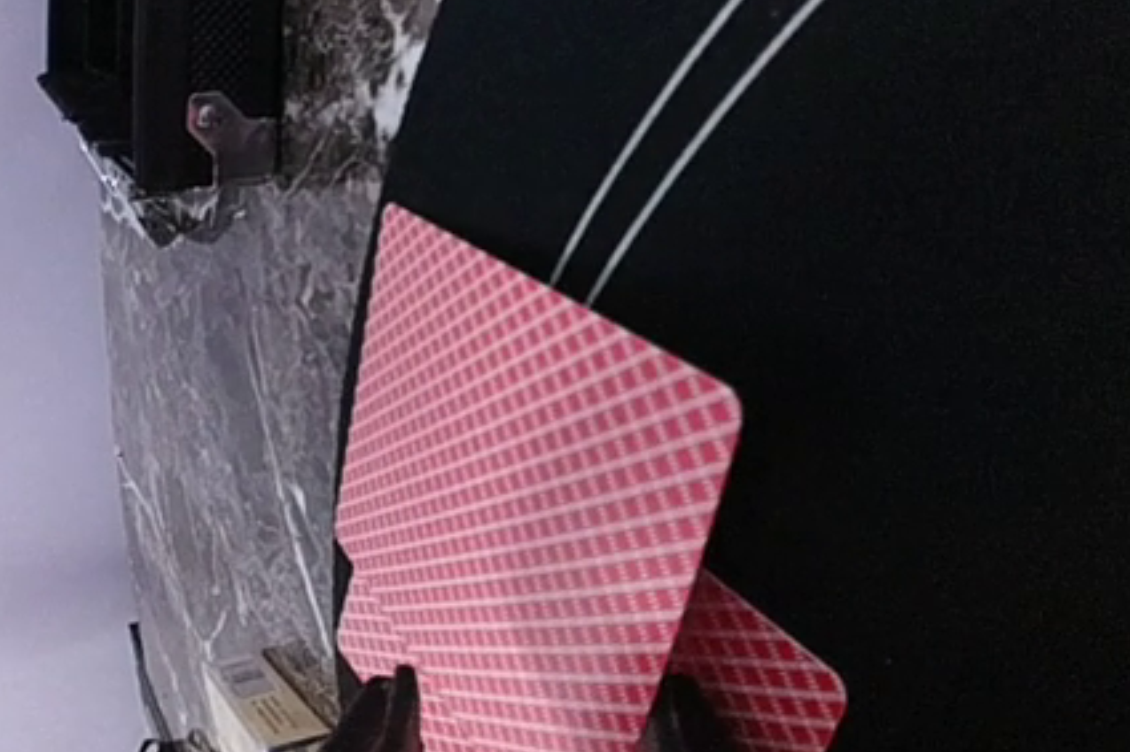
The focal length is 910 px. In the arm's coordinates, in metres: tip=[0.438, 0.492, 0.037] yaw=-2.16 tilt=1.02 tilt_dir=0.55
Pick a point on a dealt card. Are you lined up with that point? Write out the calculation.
Dealt card: pixel (538, 463)
Where the gripper would land if lowered vertically: (584, 692)
Offset right in the picture ~ -0.011 m
Offset up in the picture ~ 0.025 m
Picture right, in the arm's axes = (cos(yaw), sin(yaw)) = (cos(-2.16), sin(-2.16)) = (-0.556, -0.831)
Picture up, in the arm's axes = (-sin(yaw), cos(yaw)) = (0.831, -0.556)
Move = offset right * picture right + offset up * picture up = -0.011 * (-0.556, -0.831) + 0.025 * (0.831, -0.556) = (0.027, -0.005) m
Target = tip + move = (0.438, 0.492) + (0.027, -0.005) = (0.465, 0.487) m
Distance to move = sqrt(0.027**2 + (-0.005)**2) = 0.027 m
Lined up (within 0.02 m)? 0.027 >= 0.02, so no
